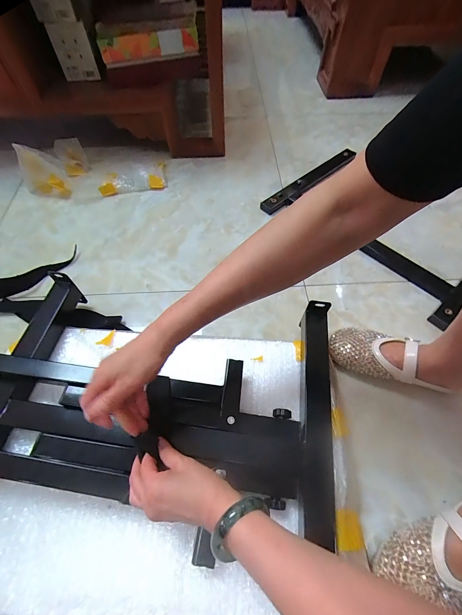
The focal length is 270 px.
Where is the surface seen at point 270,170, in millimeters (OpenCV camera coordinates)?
(128, -443, 889)

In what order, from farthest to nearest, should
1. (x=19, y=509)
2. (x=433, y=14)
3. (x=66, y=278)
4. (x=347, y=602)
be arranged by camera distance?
(x=433, y=14)
(x=66, y=278)
(x=19, y=509)
(x=347, y=602)

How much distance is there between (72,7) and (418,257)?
1.039m

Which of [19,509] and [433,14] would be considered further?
[433,14]

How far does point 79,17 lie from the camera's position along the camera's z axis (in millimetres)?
734

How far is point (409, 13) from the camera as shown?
0.930 m

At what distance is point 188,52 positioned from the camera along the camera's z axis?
784 millimetres

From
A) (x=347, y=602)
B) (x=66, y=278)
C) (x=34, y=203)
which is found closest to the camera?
(x=347, y=602)

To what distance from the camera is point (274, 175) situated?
872 millimetres

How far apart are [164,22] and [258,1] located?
1596 mm

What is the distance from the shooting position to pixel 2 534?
347 mm

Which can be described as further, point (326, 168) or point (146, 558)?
point (326, 168)

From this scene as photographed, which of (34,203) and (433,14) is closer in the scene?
(34,203)

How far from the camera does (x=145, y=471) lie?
0.990 ft

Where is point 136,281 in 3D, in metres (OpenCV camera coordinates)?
(-0.223, -0.060, 0.632)

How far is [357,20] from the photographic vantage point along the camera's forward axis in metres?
0.956

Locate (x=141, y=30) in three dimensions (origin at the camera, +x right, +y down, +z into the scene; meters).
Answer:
(-0.228, -0.700, 0.711)

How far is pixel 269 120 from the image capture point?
1.049m

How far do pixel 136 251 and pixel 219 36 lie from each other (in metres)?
0.568

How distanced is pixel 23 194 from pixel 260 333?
2.620 ft

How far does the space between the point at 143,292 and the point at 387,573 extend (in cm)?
62.9

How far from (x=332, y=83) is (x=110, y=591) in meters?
1.528

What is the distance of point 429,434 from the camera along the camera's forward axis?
0.459m
